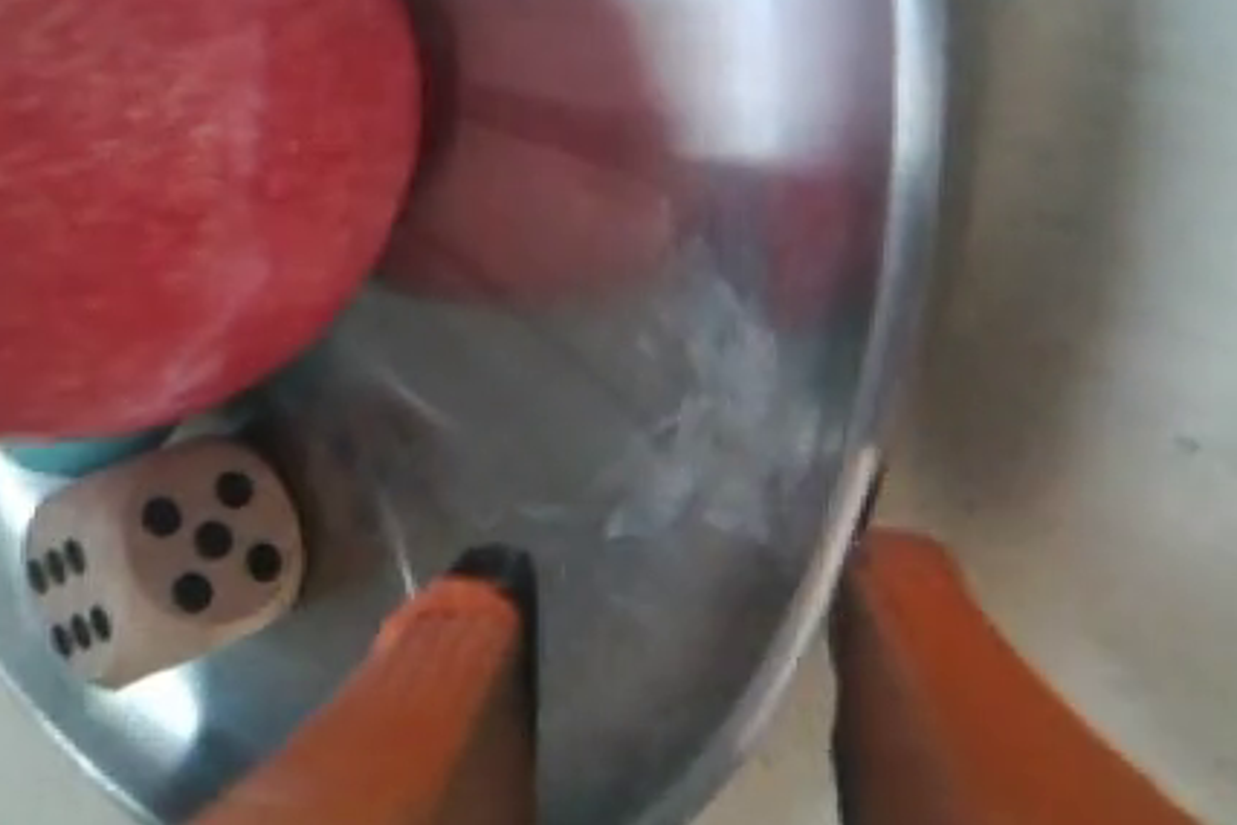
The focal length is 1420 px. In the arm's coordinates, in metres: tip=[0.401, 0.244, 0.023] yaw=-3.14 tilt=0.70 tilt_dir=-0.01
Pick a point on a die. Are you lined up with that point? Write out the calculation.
Die: at (166, 557)
Where the gripper would land if it went straight down: (887, 519)
Error right in the image ~ -0.096 m
Error up in the image ~ -0.032 m
Image right, in the arm's axes = (cos(yaw), sin(yaw)) = (cos(-3.14), sin(-3.14)) = (-1.000, -0.002)
Image up, in the arm's axes = (-sin(yaw), cos(yaw)) = (0.002, -1.000)
Move = error right * image right + error up * image up = -0.096 * (-1.000, -0.002) + (-0.032) * (0.002, -1.000) = (0.096, 0.032) m
Target = tip + move = (0.401, 0.244) + (0.096, 0.032) = (0.497, 0.276) m
Length of the move = sqrt(0.096**2 + 0.032**2) = 0.101 m
Lined up (within 0.02 m)? 0.101 >= 0.02, so no
